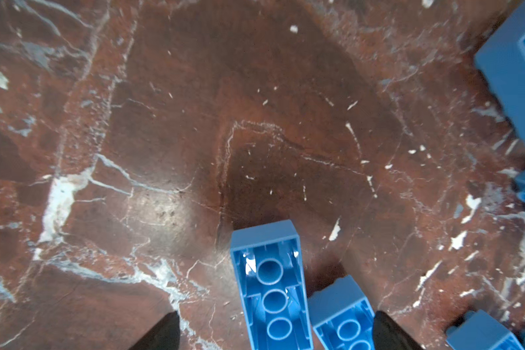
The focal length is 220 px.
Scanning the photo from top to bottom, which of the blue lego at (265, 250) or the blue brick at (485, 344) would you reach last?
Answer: the blue brick
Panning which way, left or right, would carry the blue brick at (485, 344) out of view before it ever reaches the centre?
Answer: left
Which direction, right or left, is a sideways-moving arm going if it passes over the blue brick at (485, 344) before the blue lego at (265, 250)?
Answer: left
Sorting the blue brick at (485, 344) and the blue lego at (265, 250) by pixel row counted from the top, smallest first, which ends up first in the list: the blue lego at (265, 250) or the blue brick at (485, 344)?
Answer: the blue lego
